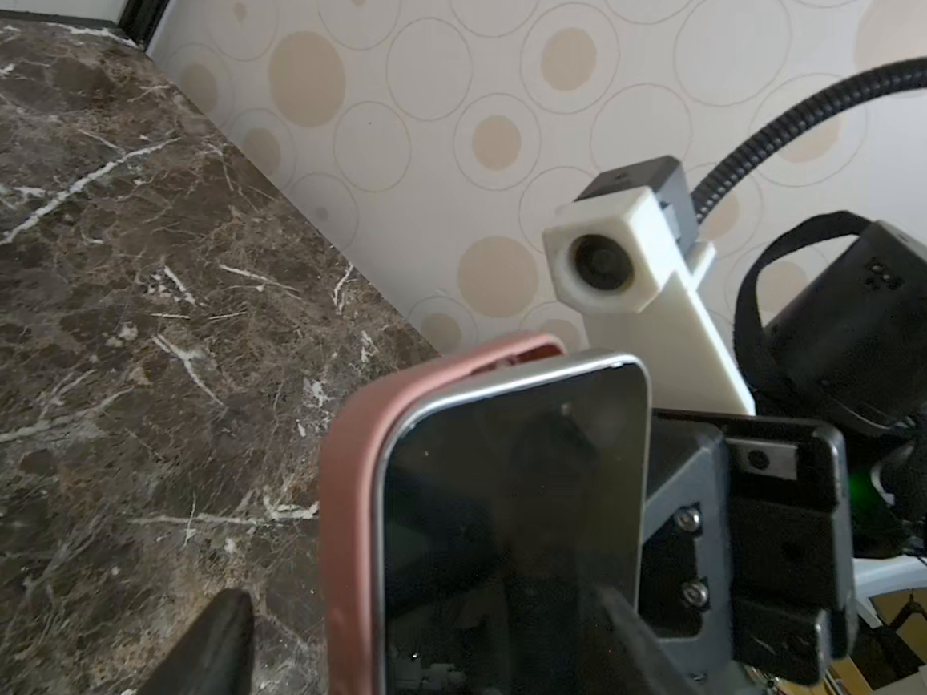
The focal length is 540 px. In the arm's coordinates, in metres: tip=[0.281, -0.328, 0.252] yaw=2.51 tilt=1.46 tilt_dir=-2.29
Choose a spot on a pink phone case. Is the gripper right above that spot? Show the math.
Pink phone case: pixel (381, 404)
Where the gripper would land: (409, 625)
Error right in the image ≈ -0.025 m
Error up in the image ≈ 0.015 m
Image right, in the arm's axes = (cos(yaw), sin(yaw)) = (cos(2.51), sin(2.51)) = (-0.807, 0.590)
Image up, in the arm's axes = (-sin(yaw), cos(yaw)) = (-0.590, -0.807)
Move = error right × image right + error up × image up = -0.025 × (-0.807, 0.590) + 0.015 × (-0.590, -0.807) = (0.011, -0.027) m
Target = tip + move = (0.281, -0.328) + (0.011, -0.027) = (0.292, -0.355) m
Length of the move = √(0.011² + (-0.027)²) = 0.029 m
Lined up (within 0.02 m)? 0.029 ≥ 0.02, so no
